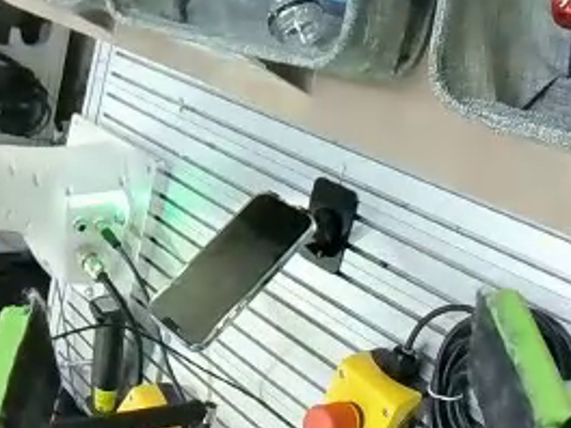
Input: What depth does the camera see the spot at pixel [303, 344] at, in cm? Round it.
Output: The depth is 80 cm.
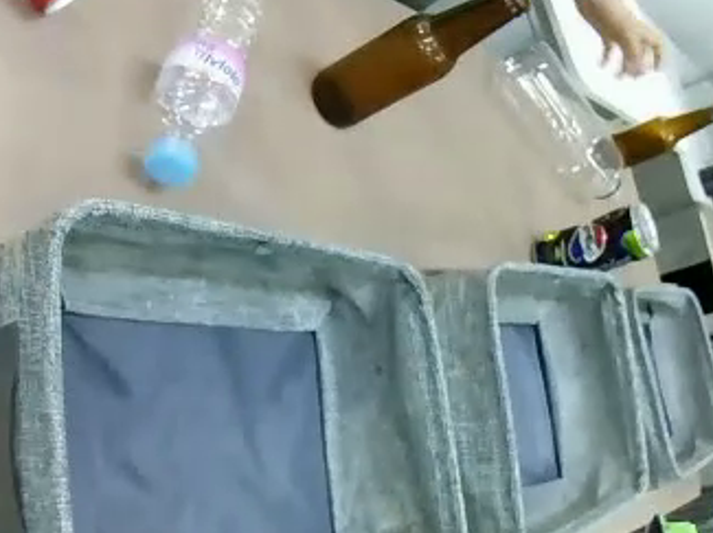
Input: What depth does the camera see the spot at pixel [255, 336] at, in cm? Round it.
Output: The depth is 51 cm.
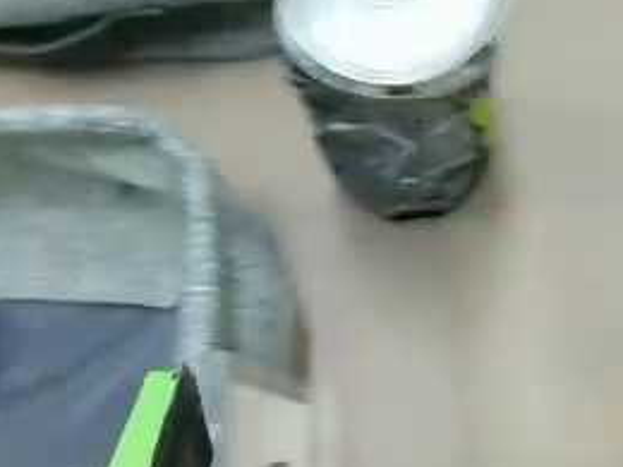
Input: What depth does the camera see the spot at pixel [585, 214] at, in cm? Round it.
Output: The depth is 30 cm.
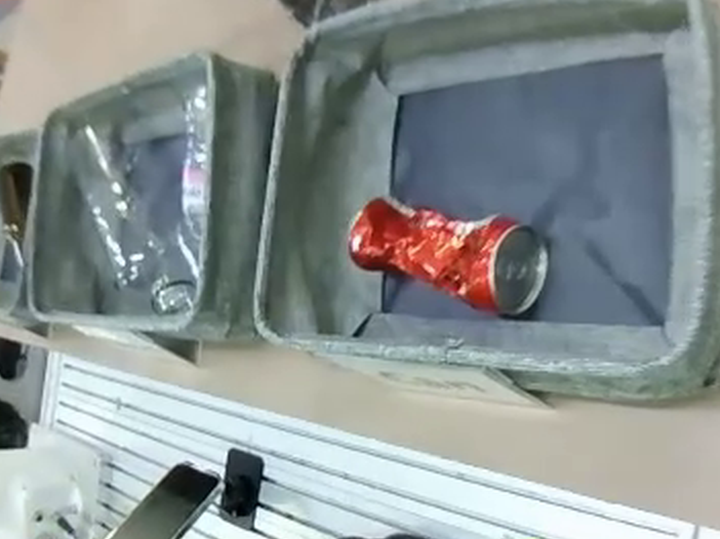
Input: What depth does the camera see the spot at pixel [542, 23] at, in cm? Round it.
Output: The depth is 43 cm.
